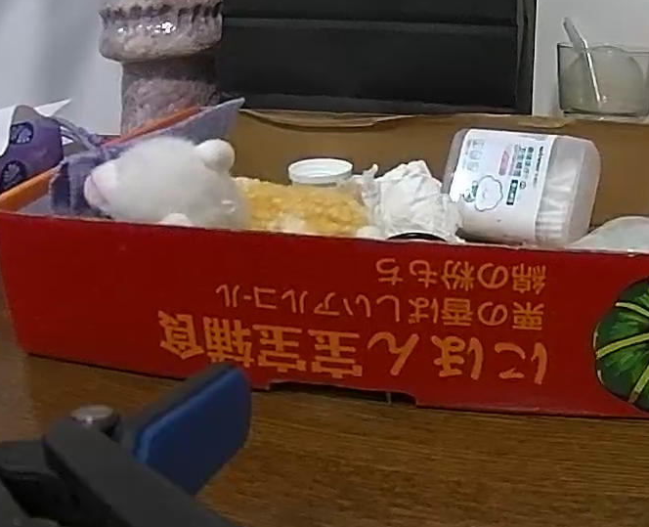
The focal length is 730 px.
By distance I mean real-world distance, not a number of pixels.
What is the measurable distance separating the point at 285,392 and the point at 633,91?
0.409 meters

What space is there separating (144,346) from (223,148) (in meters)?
0.089

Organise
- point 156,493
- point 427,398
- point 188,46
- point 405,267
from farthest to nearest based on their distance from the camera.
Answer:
point 188,46
point 427,398
point 405,267
point 156,493

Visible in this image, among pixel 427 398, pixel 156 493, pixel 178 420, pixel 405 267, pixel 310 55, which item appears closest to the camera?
pixel 156 493

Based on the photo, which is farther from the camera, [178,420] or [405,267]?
[405,267]

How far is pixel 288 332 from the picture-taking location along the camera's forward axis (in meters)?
0.275

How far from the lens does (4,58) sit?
0.854m

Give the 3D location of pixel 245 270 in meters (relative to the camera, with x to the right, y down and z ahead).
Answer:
(-0.029, 0.003, 0.267)

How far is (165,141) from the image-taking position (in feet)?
0.951

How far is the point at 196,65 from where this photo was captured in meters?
0.647

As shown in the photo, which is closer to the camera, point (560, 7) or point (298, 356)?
point (298, 356)

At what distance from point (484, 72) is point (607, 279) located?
1.055ft

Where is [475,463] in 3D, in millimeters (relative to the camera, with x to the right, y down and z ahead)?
(50, 70, 242)

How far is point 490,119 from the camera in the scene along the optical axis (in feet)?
1.443

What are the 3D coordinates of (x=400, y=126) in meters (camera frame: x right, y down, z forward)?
(0.048, -0.088, 0.461)

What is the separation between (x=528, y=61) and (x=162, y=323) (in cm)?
38.5

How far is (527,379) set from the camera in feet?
0.840

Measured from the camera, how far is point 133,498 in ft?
0.247

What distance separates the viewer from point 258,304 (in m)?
0.273

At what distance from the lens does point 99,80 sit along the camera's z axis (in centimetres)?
80.1

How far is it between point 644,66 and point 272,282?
426 mm

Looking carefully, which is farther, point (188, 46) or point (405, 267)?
point (188, 46)

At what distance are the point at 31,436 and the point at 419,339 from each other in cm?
15.8
